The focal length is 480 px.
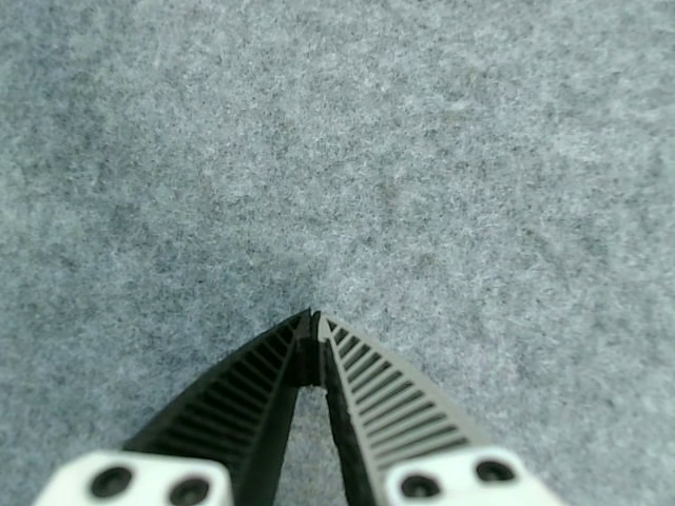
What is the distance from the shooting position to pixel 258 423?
0.09 meters

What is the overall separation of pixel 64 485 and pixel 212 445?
0.078ft

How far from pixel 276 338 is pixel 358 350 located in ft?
0.07

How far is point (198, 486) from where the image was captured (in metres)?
0.07

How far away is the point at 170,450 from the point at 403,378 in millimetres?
47

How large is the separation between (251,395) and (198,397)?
0.01 meters

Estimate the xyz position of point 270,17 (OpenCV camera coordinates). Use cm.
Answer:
(-1.8, -7.0, 14.6)

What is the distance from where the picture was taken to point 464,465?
2.96 inches

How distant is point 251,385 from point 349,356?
2.3 centimetres

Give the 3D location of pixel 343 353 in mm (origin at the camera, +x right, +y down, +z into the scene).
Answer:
(3, 25, 114)

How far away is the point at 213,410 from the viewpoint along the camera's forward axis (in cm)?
9.3

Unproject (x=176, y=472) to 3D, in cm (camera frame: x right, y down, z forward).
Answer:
(-2.3, 3.4, 7.3)

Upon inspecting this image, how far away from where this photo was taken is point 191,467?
0.07 m

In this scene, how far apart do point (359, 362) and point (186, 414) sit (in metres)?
0.04

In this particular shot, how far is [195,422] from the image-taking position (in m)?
0.09

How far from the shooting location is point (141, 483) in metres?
0.07

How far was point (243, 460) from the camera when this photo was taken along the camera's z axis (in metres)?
0.08

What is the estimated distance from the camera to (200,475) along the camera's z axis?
2.88 inches
